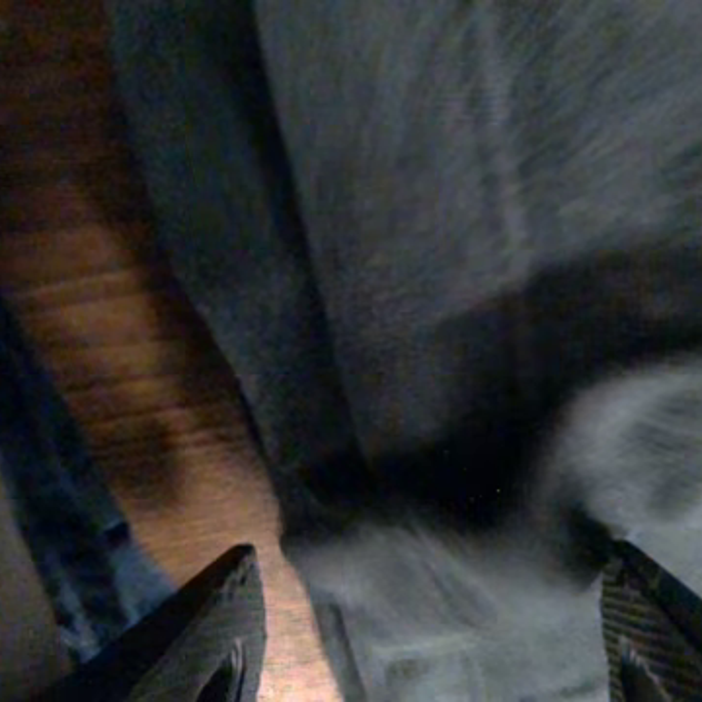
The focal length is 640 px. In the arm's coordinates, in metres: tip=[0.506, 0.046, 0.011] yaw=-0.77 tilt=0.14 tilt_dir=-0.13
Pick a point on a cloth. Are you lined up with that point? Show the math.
Cloth: at (506, 197)
Spot straight below the gripper: (425, 540)
Offset right in the image ≈ 0.011 m
Offset up in the image ≈ 0.054 m
Image right, in the arm's axes = (cos(yaw), sin(yaw)) = (cos(-0.77), sin(-0.77)) = (0.718, -0.696)
Image up, in the arm's axes = (-sin(yaw), cos(yaw)) = (0.696, 0.718)
Move = offset right · image right + offset up · image up = 0.011 · (0.718, -0.696) + 0.054 · (0.696, 0.718) = (0.045, 0.031) m
New position = tip + move = (0.506, 0.046) + (0.045, 0.031) = (0.551, 0.077) m
Length of the move = √(0.045² + 0.031²) = 0.055 m
Lined up (within 0.02 m)? 0.055 ≥ 0.02, so no
